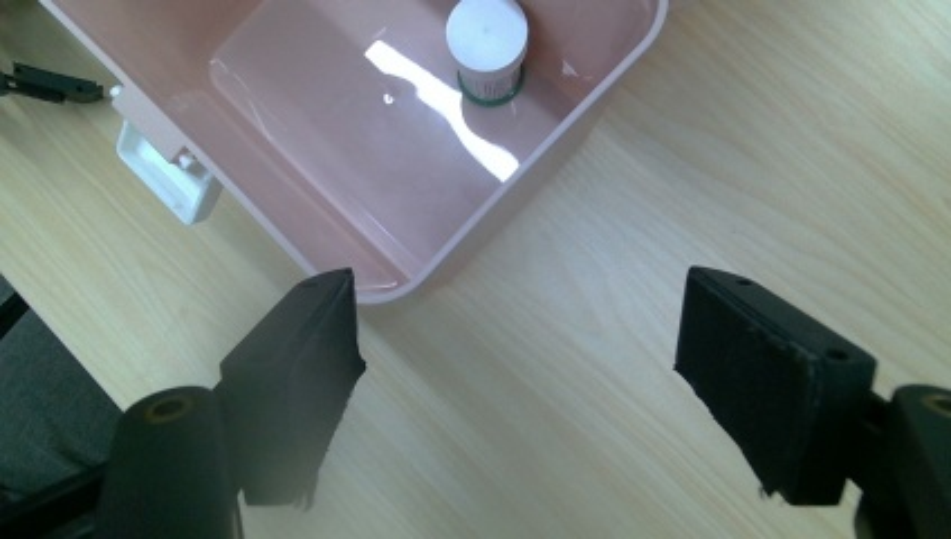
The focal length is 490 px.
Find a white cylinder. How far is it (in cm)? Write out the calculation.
Location: (487, 28)
Edge pixels: (451, 52), (523, 52)
Span in the image = 523 - 451 = 72 px
Actual span ~ 3.5 cm
Depth = focal length * actual span / span in the image = 490 * 3.5 / 72 = 23.8 cm
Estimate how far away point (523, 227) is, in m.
0.288
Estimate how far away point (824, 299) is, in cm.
27.8
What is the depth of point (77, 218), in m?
0.303
